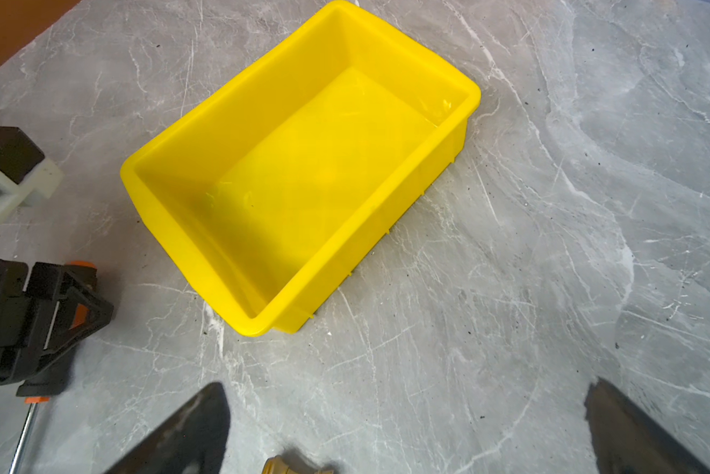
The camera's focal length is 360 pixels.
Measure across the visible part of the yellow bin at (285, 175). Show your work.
Real span ≈ 24.6 cm
Edges: (183, 273), (415, 41)
Span in pixels = √((415 - 183)² + (273 - 41)²) = 328 px
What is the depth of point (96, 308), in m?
0.28
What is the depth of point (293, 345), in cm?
28.9
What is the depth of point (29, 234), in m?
0.35
